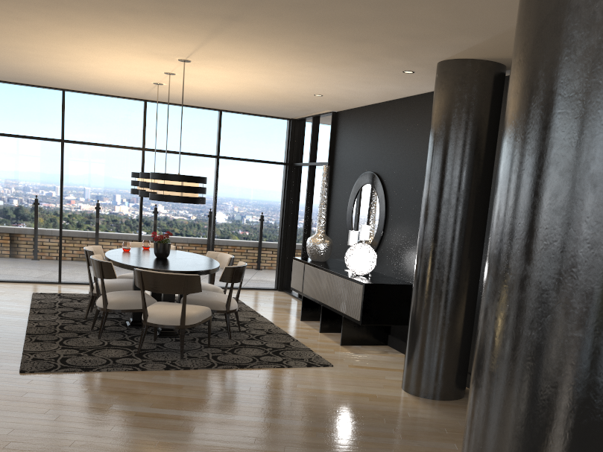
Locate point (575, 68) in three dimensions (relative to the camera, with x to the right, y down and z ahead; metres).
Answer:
(0.54, -0.31, 1.32)

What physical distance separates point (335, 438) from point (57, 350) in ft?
9.68

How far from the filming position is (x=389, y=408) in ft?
16.5

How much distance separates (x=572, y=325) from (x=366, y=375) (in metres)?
4.77

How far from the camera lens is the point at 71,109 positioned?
378 inches

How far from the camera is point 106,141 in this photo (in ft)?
32.1

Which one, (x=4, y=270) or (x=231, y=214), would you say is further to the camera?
(x=231, y=214)

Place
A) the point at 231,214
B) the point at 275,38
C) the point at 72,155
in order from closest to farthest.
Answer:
the point at 275,38 → the point at 72,155 → the point at 231,214

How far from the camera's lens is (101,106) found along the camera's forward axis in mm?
9725

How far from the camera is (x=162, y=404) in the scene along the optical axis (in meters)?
4.72

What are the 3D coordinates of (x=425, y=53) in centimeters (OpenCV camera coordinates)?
(96, -131, 520)

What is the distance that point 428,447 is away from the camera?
167 inches

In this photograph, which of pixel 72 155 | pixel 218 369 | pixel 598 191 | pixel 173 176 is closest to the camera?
pixel 598 191

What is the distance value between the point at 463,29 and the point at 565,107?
3.27 m

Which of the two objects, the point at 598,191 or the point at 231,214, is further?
the point at 231,214

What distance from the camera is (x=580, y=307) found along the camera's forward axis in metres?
1.31

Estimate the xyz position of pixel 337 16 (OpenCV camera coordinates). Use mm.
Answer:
(231, -1326, 4376)

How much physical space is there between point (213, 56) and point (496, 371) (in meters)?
5.17

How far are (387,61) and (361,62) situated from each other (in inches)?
9.4

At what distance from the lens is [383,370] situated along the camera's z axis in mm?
6170

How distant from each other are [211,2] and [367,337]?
4058 mm

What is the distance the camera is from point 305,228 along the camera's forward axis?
993 centimetres

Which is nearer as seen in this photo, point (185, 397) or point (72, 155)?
point (185, 397)
